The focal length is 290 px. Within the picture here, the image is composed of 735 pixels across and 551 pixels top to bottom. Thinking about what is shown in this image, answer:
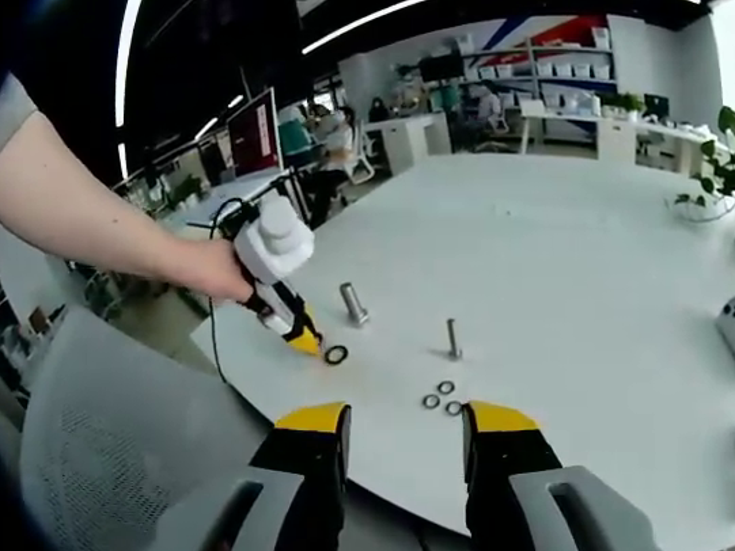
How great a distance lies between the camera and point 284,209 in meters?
0.274

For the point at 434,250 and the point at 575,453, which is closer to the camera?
the point at 575,453

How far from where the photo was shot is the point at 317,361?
1.238 ft

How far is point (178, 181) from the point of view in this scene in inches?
150.43

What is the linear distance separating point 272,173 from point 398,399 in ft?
2.237

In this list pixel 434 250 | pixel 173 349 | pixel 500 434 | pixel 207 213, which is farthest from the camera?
pixel 173 349

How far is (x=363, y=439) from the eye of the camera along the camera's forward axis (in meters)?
0.264

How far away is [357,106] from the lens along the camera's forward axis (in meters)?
4.746

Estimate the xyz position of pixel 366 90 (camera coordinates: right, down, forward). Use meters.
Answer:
(-0.102, -3.489, 4.617)

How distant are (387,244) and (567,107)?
2.914 metres

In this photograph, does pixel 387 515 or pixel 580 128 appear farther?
pixel 580 128

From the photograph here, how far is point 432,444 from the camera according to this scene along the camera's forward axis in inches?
9.33

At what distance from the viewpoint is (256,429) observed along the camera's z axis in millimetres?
324

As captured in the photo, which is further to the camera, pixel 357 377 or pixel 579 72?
pixel 579 72

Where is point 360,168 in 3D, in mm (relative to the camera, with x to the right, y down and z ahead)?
(-89, -1172, 3022)

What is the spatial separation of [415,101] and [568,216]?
448.0 cm

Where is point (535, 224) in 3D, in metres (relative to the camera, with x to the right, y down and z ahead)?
(0.336, -0.105, 0.502)

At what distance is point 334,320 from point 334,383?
0.121m

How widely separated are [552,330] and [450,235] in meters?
0.307

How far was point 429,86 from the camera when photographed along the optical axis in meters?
3.571

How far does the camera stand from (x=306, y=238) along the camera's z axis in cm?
29.7

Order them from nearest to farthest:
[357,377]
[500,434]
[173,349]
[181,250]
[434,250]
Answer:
[500,434] < [181,250] < [357,377] < [434,250] < [173,349]

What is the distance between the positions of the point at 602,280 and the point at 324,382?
0.424m
